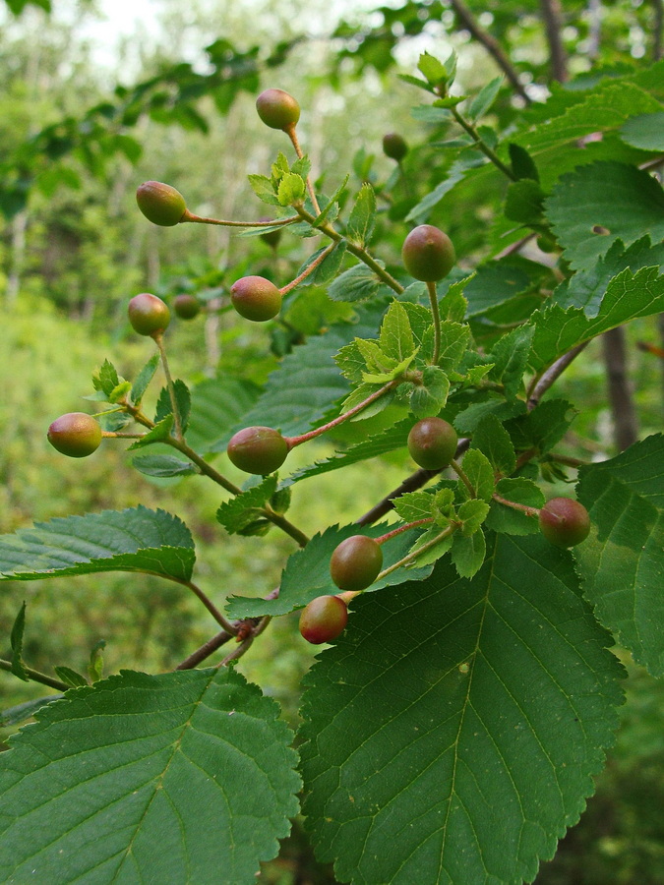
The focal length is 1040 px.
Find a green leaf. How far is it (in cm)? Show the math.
Location: (317, 571)
Edge pixels: (226, 609), (417, 534)
Apparent size = √((417 - 226)² + (609 - 534)²) = 205 px
True size ≈ 3.8 cm
Distance = focal length · true size / apparent size = 1040 · 3.8 / 205 = 19.3 cm
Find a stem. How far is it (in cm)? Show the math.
Location: (236, 223)
Edge pixels: (180, 219), (298, 220)
Apparent size = √((298 - 180)² + (220 - 219)²) = 118 px
True size ≈ 2.1 cm
Distance = focal length · true size / apparent size = 1040 · 2.1 / 118 = 18.5 cm
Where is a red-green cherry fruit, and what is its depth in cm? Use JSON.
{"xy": [356, 562], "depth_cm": 15.8}
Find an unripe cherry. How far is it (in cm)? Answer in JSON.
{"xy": [258, 449], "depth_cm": 16.4}
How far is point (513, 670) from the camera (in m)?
0.182
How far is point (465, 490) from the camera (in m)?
0.168
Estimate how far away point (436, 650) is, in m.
0.187
